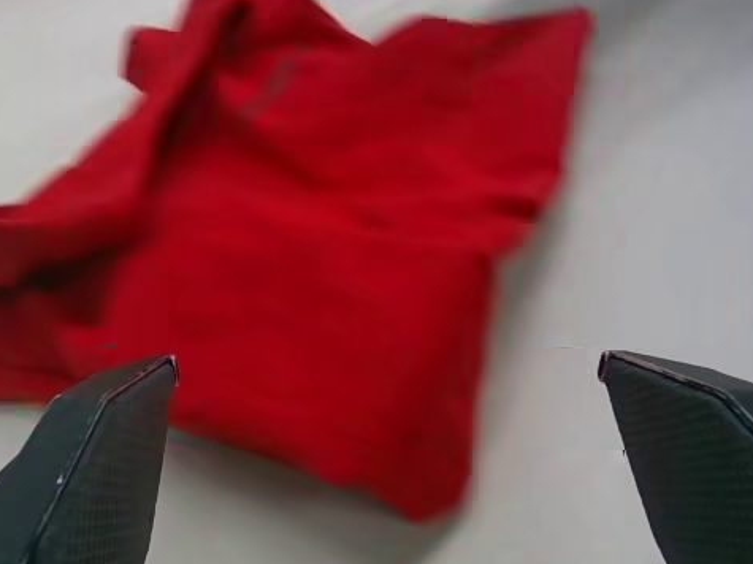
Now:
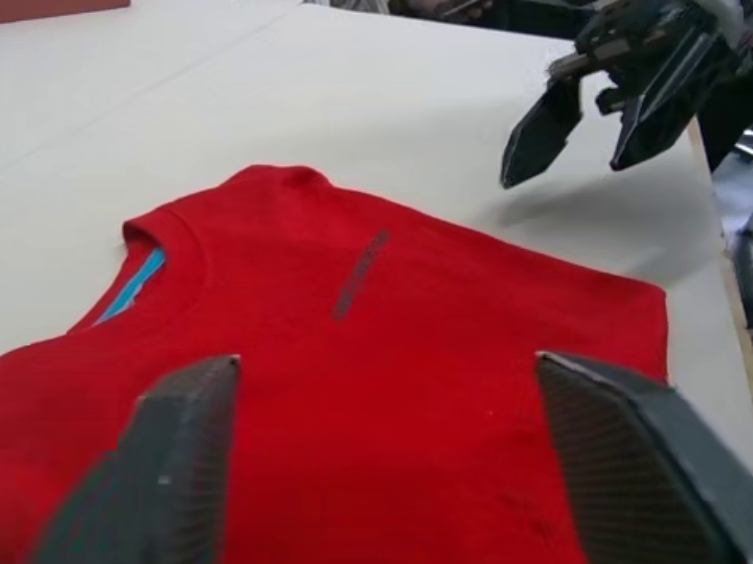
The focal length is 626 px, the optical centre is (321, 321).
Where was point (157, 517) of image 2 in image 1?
on the gripper
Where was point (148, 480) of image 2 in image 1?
on the gripper
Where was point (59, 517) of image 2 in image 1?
on the gripper
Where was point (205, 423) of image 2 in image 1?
on the gripper
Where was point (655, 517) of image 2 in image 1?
on the gripper
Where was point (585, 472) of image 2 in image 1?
on the gripper
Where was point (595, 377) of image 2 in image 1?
on the gripper
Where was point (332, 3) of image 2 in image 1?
out of view
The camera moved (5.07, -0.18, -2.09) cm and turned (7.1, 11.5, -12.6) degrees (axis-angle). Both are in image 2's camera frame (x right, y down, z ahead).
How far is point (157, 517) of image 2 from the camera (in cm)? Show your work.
Match in image 1: it moves with the camera, so can't triangulate
Depth by eye ≈ 5.8 cm
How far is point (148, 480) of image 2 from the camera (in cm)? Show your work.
Match in image 1: it moves with the camera, so can't triangulate
Depth by eye ≈ 6.2 cm
